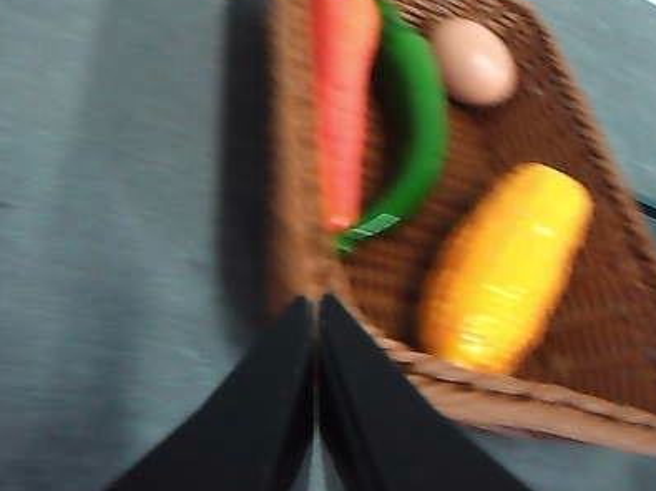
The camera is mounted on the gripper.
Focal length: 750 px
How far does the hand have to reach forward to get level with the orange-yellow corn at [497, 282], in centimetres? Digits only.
14.6
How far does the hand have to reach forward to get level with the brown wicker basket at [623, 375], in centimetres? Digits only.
15.7
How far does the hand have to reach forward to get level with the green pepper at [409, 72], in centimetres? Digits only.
27.0
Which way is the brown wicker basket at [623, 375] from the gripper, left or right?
right
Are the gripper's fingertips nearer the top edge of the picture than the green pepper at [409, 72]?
no
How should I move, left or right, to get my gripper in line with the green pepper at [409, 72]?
right
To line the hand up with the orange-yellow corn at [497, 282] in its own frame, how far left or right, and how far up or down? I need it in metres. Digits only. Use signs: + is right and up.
(+0.068, -0.084)
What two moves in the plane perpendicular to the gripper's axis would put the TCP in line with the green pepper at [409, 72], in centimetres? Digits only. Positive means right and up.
(+4.7, -3.4)
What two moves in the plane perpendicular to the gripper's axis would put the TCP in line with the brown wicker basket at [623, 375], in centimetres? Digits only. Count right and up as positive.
(+12.8, -13.5)
